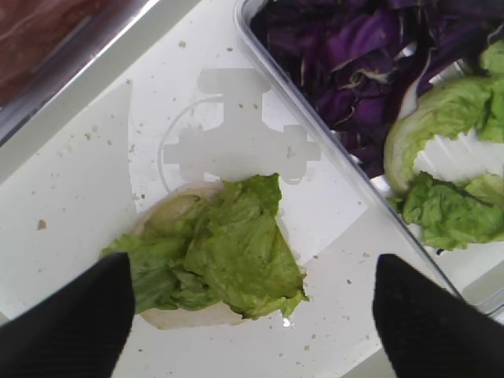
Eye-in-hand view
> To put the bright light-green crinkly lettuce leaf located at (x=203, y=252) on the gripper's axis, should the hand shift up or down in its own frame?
down
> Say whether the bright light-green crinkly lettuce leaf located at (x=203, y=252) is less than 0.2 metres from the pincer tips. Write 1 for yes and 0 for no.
1
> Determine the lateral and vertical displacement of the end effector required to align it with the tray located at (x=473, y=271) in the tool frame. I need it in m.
right 0.14 metres, then down 0.07 metres
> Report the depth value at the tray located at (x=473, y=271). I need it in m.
0.25 metres
